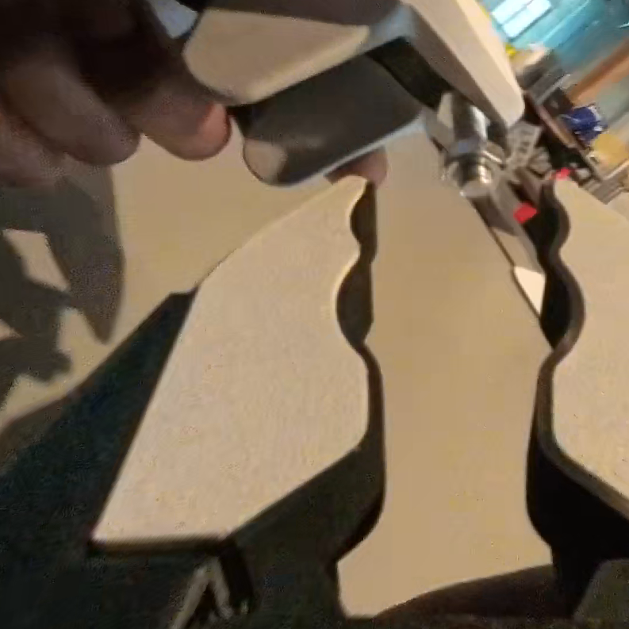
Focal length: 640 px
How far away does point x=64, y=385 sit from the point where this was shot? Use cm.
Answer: 18.8 cm.
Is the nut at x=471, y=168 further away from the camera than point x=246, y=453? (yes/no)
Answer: Yes.
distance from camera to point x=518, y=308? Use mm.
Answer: 562 mm.
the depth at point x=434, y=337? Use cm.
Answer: 38.1 cm.
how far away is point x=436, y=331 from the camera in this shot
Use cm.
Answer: 39.1 cm.
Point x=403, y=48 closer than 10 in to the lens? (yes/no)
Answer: Yes.
